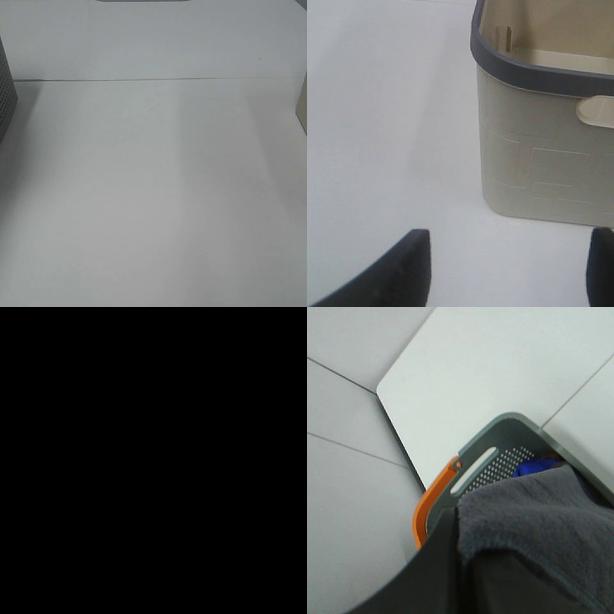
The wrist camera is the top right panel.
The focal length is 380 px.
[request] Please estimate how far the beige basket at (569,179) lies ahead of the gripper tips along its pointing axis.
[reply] Estimated 0.205 metres.
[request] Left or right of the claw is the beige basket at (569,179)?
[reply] Right, no doubt.
